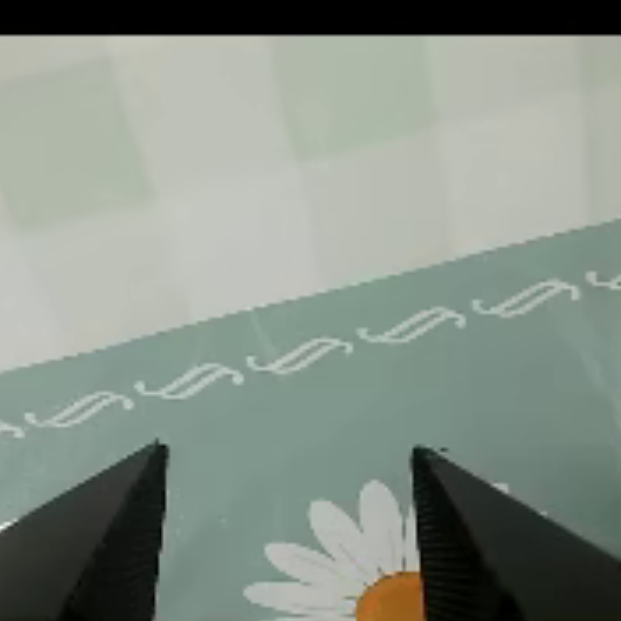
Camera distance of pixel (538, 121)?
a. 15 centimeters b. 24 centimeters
b.
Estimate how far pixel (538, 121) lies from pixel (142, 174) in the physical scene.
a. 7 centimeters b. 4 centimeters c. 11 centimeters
c.
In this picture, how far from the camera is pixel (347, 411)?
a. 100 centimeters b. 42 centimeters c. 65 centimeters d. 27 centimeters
d.
